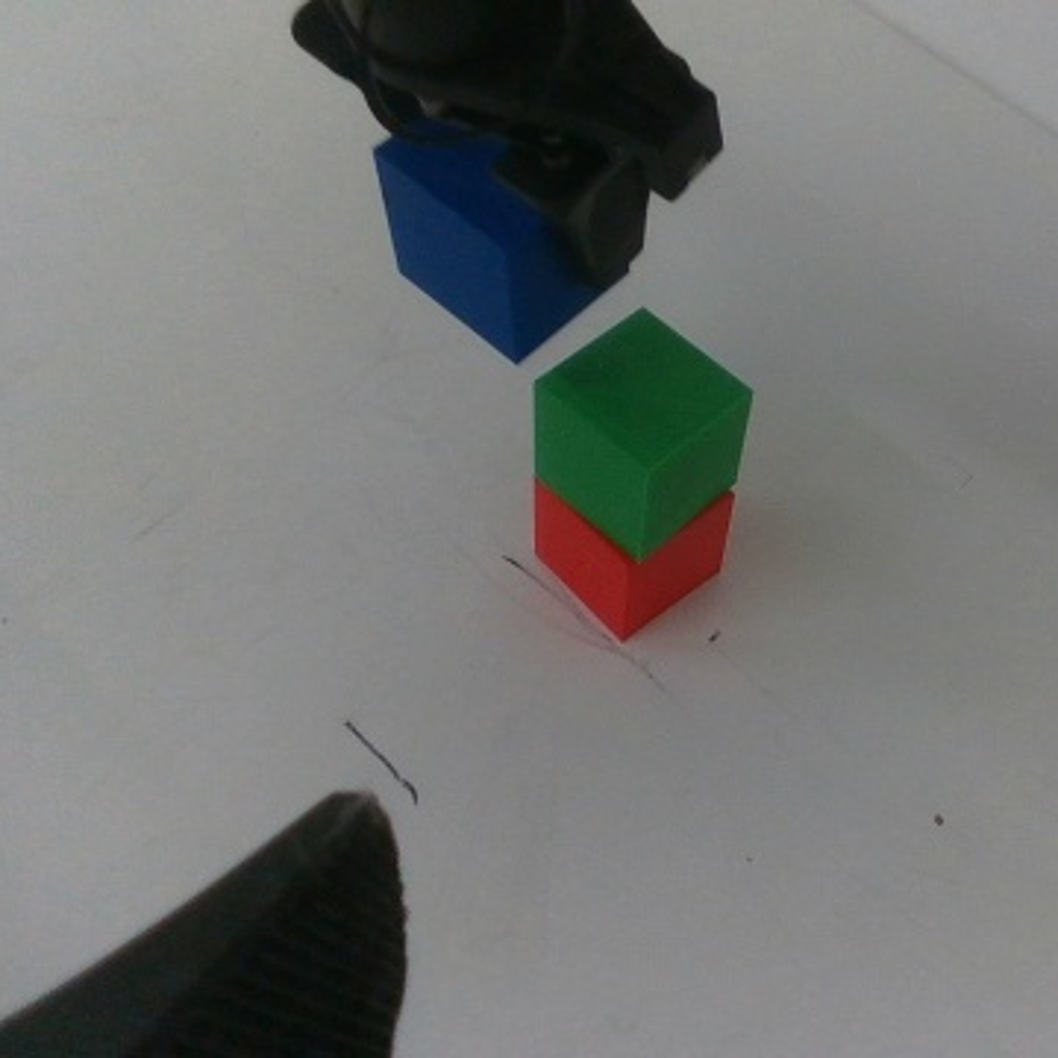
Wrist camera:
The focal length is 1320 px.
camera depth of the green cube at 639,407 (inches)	16
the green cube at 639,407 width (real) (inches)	3
